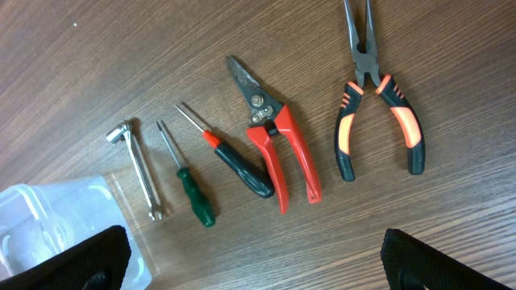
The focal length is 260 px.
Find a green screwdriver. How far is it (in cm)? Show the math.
Position in the image: (201, 206)
Edge pixels: (159, 123), (210, 225)
Size in the image = sqrt((210 - 159)^2 + (225 - 123)^2) = 114 px
Physical size ≈ 13.6 cm
Distance from the camera = focal length * physical size / size in the image = 260 * 13.6 / 114 = 31.0 cm
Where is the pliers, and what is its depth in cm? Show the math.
Position in the image: (272, 122)
Edge pixels: (249, 139), (294, 120)
Size in the image = sqrt((294 - 249)^2 + (139 - 120)^2) = 49 px
Physical size ≈ 4.9 cm
Distance from the camera = focal length * physical size / size in the image = 260 * 4.9 / 49 = 26.0 cm
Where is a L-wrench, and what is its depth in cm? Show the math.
Position in the image: (121, 133)
Edge pixels: (116, 126), (161, 217)
Size in the image = sqrt((161 - 116)^2 + (217 - 126)^2) = 102 px
Physical size ≈ 12.6 cm
Distance from the camera = focal length * physical size / size in the image = 260 * 12.6 / 102 = 32.1 cm
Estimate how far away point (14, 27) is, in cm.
37.1
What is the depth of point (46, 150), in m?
0.38
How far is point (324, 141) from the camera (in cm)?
25.9
